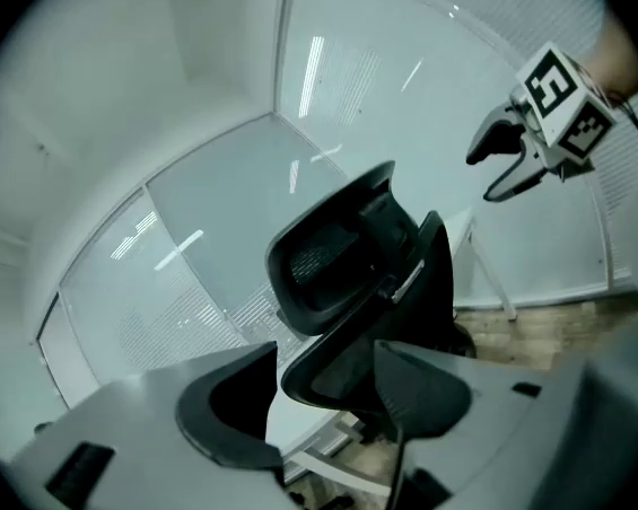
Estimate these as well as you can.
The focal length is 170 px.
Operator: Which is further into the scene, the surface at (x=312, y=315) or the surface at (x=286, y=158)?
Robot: My answer is the surface at (x=286, y=158).
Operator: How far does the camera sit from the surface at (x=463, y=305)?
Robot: Approximately 43.3 inches.
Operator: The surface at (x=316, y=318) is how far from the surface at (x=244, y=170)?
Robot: They're about 49.4 inches apart.
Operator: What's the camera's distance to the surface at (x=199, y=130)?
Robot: Close to 44.3 inches.
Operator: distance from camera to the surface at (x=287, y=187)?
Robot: About 45.8 inches.
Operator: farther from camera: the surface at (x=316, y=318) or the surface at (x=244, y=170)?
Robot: The surface at (x=244, y=170) is more distant.
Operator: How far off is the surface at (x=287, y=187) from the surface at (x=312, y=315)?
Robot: ~43.0 inches
